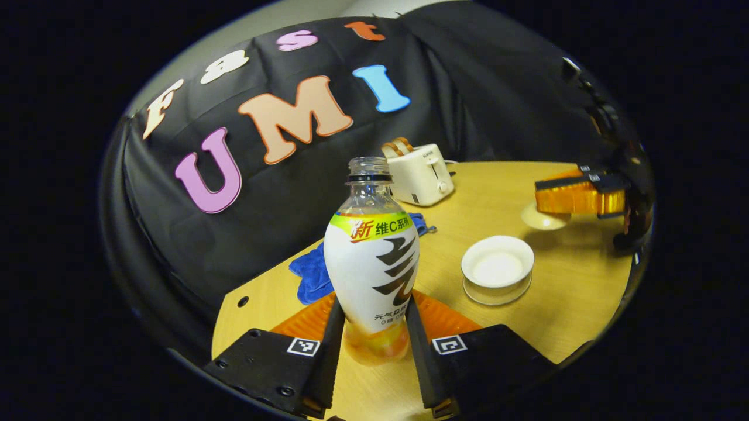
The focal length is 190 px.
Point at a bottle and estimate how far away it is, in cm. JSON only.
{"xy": [370, 246], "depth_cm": 9.0}
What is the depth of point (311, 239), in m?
0.670
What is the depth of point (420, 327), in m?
0.087
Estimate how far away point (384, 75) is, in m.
0.634
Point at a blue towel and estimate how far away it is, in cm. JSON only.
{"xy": [308, 265], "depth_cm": 39.6}
